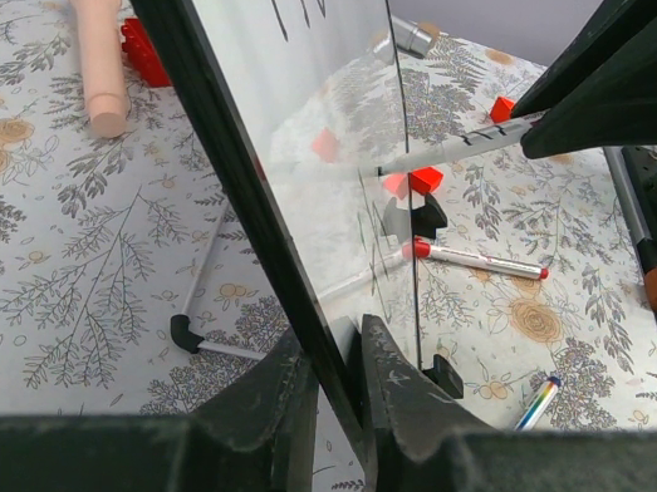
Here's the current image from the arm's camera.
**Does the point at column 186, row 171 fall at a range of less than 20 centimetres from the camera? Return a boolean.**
false

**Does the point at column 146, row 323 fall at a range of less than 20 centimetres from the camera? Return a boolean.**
false

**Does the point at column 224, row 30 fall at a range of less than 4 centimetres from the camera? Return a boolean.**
false

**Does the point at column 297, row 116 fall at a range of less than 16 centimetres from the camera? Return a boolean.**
true

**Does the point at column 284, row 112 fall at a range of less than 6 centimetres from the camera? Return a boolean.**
false

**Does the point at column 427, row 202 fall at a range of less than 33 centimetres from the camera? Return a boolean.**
false

